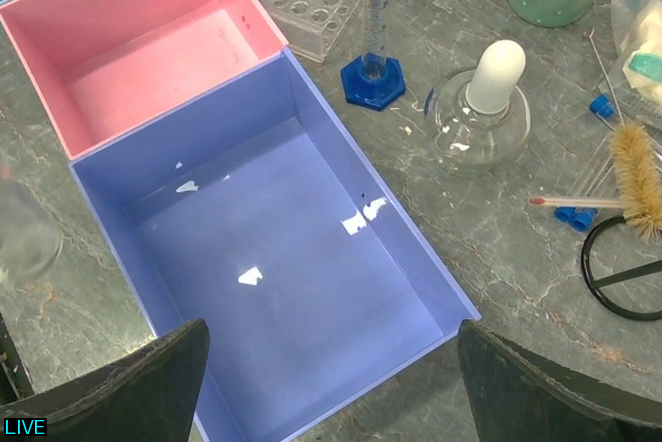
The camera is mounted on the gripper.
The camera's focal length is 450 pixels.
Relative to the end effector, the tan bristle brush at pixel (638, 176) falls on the right.
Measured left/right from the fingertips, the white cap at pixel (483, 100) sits four inches to the right.
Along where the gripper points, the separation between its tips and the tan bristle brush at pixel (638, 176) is seven inches.
